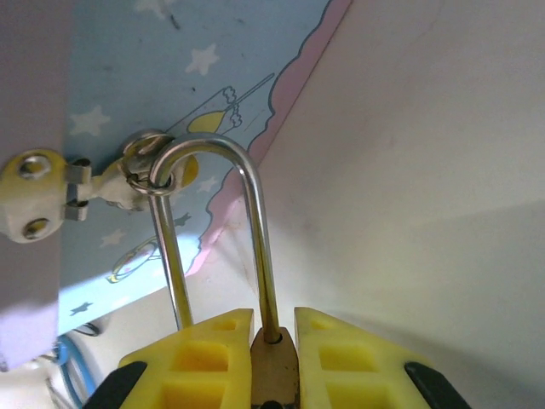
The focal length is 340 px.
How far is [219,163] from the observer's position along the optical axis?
0.310 ft

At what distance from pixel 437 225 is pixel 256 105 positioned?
0.05 m

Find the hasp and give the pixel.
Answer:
(51,200)

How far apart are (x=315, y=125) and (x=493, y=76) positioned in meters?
0.04

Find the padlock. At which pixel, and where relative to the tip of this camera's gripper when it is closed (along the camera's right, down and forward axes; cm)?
(277,366), offset (0.0, 0.4, -1.7)

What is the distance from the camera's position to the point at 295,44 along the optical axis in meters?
0.08

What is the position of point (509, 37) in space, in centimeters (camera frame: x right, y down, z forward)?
(4.3, -3.0, 6.0)

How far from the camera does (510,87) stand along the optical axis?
62mm

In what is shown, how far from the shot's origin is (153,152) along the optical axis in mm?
75

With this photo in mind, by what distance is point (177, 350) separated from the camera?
7.0cm

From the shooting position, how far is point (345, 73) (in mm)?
83

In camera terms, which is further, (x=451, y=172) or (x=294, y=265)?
(x=294, y=265)

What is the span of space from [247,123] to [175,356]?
5.8 centimetres

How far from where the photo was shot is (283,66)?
81 millimetres

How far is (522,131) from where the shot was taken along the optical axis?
6.2 centimetres

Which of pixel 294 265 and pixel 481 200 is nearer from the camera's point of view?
pixel 481 200

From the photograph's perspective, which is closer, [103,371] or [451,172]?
[451,172]

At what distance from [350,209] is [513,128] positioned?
0.133 ft

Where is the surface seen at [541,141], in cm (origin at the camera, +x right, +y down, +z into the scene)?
(5.0, -1.2, 6.1)
